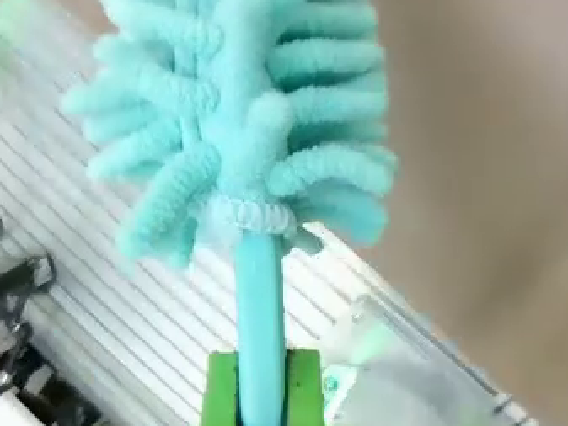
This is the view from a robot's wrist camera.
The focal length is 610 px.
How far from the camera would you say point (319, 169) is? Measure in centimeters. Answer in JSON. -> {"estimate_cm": 11.3}
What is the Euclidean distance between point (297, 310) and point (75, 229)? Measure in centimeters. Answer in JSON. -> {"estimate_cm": 30.4}
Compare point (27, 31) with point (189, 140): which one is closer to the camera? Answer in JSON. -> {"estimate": "point (189, 140)"}
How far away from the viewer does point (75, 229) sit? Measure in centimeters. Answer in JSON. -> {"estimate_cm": 73.5}
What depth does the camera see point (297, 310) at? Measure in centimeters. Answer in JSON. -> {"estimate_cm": 64.1}
